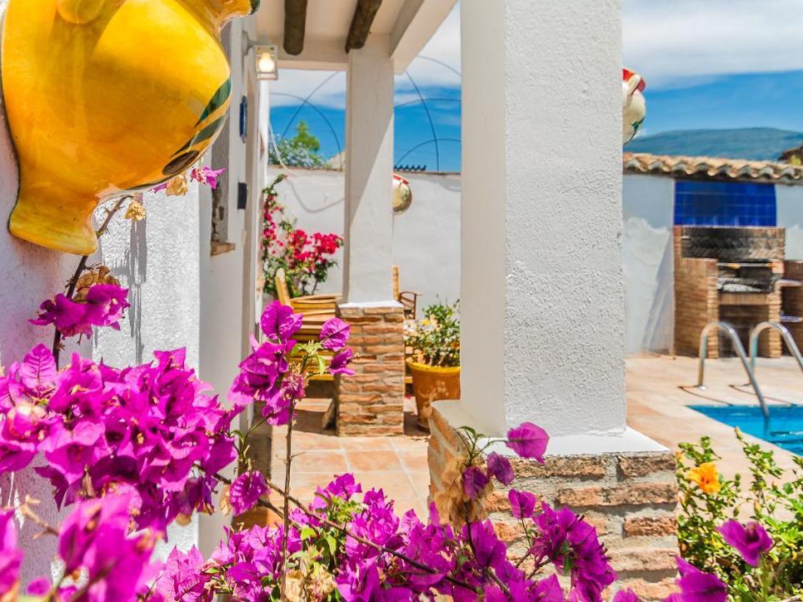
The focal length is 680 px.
A ruler laid along the white painted ledge located at 561,442 would read about 53 centimeters.
The white painted ledge located at 561,442 is at a depth of 150 centimeters.
Measured from the camera, the brick pillar base located at 595,496 is 147 centimeters away.
